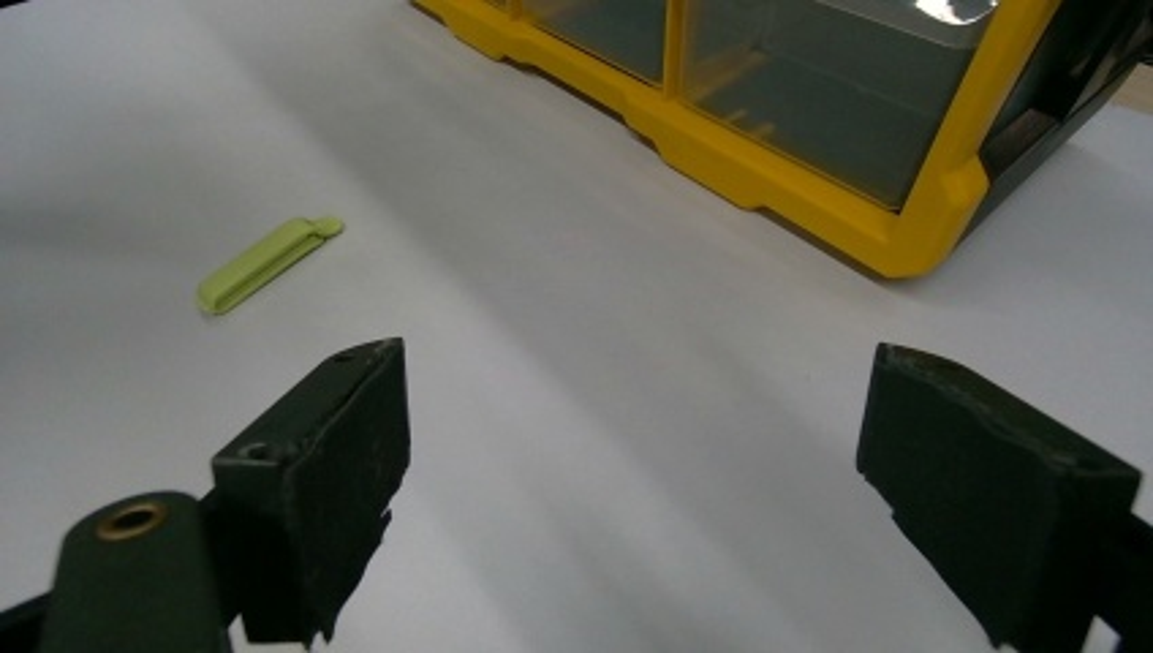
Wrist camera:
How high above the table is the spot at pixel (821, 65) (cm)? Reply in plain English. Measured up from the table, the spot at pixel (821, 65) is at 6.5 centimetres.
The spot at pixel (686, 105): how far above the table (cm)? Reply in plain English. Relative to the table, the height of the spot at pixel (686, 105) is 2.5 centimetres.
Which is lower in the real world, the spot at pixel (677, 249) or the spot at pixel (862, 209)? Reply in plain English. Of the spot at pixel (677, 249) and the spot at pixel (862, 209), the spot at pixel (677, 249) is lower.
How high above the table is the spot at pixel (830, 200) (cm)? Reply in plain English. Measured up from the table, the spot at pixel (830, 200) is at 2.3 centimetres.
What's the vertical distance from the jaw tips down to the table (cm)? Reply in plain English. The fingertips are 8.4 centimetres off the table.
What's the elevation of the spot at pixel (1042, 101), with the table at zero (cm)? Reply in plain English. Relative to the table, the height of the spot at pixel (1042, 101) is 5.4 centimetres.
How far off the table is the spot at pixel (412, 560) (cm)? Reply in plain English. The spot at pixel (412, 560) is 0.0 centimetres above the table.
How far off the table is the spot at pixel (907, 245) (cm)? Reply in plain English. Relative to the table, the height of the spot at pixel (907, 245) is 2.4 centimetres.
